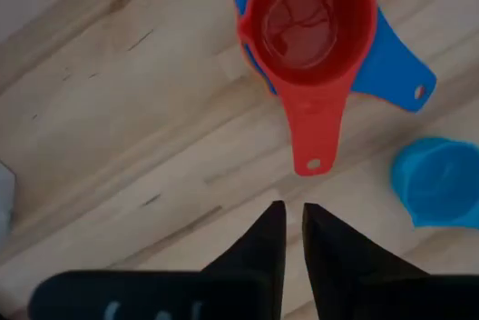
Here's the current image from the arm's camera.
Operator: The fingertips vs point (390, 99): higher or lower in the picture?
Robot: lower
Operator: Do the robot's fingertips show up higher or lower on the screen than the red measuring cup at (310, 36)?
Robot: lower
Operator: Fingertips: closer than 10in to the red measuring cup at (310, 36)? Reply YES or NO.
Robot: YES
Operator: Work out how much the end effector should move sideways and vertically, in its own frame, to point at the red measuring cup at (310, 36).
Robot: 0.7in right, 2.8in up
